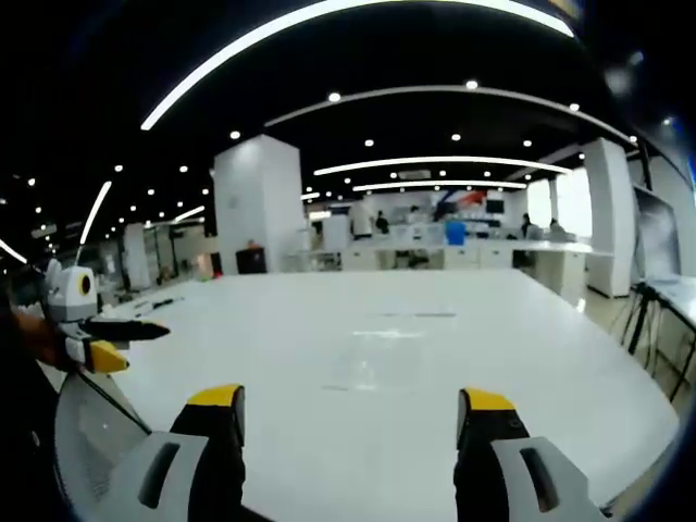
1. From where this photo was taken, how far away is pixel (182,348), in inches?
19.3 in
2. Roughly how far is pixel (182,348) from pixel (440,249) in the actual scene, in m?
2.514 m
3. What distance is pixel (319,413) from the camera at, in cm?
29.6 cm
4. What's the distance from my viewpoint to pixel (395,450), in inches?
8.6 in
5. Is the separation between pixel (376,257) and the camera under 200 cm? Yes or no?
no
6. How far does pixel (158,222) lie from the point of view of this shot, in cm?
411.9 cm
